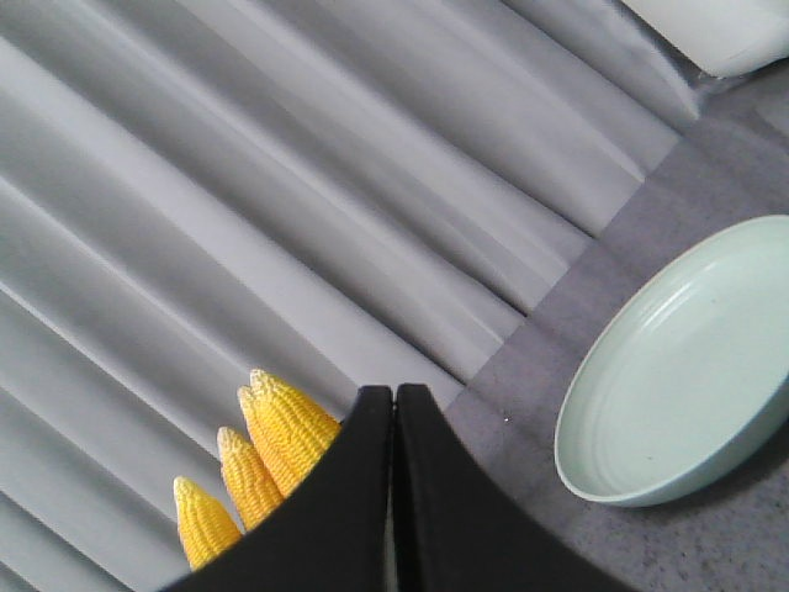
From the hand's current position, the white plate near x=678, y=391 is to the right.
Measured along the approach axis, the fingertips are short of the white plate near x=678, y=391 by 0.212 meters.
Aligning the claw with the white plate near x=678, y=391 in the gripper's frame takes 0.170 meters right and 0.124 meters down.
